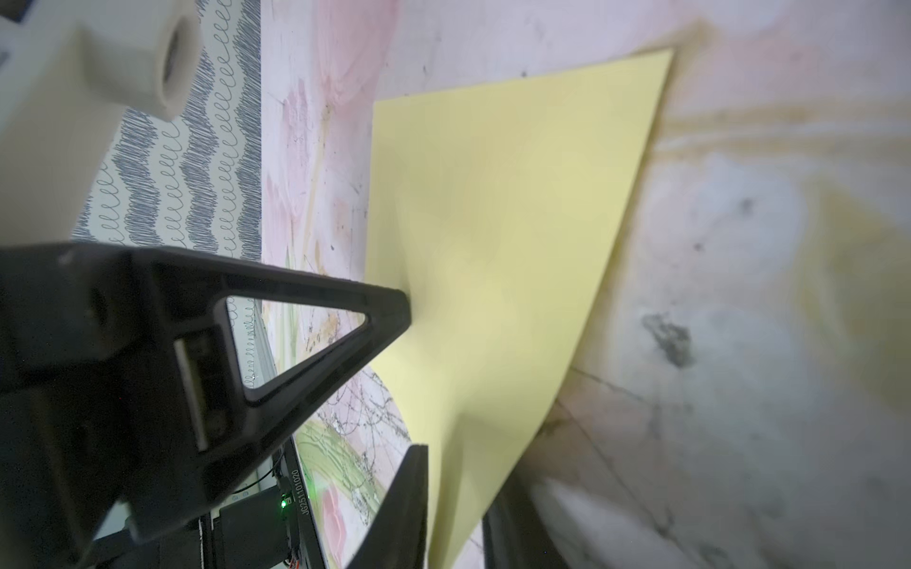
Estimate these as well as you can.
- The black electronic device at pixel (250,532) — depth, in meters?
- 0.305 m
